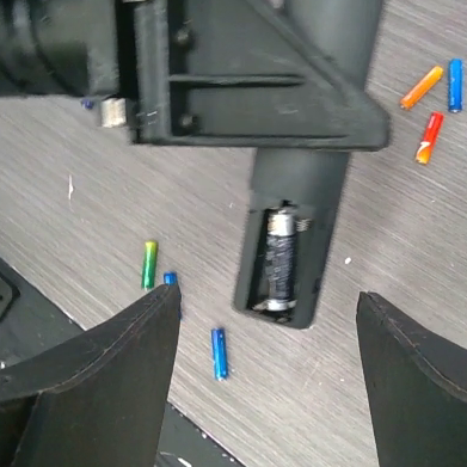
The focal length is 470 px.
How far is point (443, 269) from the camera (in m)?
0.370
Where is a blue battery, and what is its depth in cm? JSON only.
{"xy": [455, 66], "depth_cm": 37.6}
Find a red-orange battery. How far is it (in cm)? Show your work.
Pixel: (436, 117)
Opposite edges: (420, 163), (438, 112)
Span in pixels = √((438 − 420)² + (163 − 112)²) = 54 px
Real span ≈ 4.4 cm
Distance = focal length × real span / span in pixels = 470 × 4.4 / 54 = 38.3 cm
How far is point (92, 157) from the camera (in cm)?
45.6
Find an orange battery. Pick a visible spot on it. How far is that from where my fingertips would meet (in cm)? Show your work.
Where the fingertips would meet: pixel (266, 298), depth ≈ 14.9 cm
Orange battery: pixel (434, 75), depth ≈ 37.9 cm
Ahead = object depth − fingertip depth = 37.9 − 14.9 = 23.0 cm
Right of the fingertips ≈ 13.2 cm
Down from the fingertips ≈ -15.3 cm
Distance = √(ahead² + right² + down²) = √(23.0² + 13.2² + (-15.3)²) = 30.6 cm
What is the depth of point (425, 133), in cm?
37.8
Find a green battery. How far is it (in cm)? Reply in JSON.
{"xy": [149, 249], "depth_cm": 42.2}
